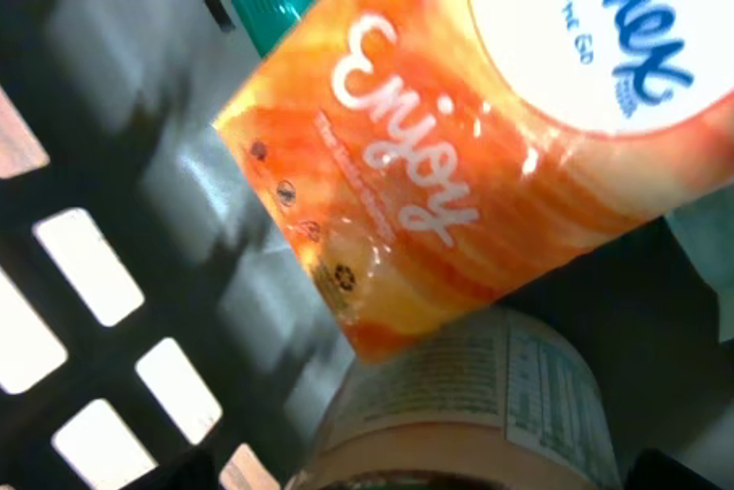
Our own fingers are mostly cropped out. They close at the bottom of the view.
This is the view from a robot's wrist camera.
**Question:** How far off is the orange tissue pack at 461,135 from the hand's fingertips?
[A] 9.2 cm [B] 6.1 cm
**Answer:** [B] 6.1 cm

